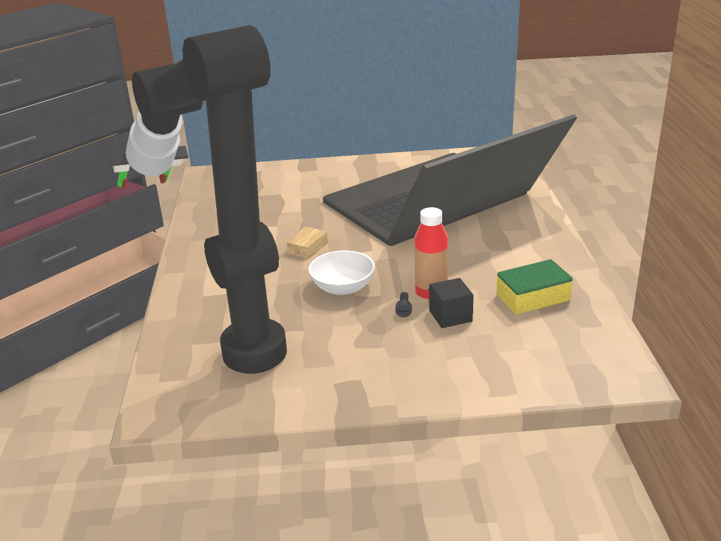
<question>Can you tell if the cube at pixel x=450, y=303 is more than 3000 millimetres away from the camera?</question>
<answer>no</answer>
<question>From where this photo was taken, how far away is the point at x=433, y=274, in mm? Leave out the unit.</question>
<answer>1161</answer>
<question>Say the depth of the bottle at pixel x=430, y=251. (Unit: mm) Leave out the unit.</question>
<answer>1143</answer>
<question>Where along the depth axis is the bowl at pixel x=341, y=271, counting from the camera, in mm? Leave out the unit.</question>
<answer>1243</answer>
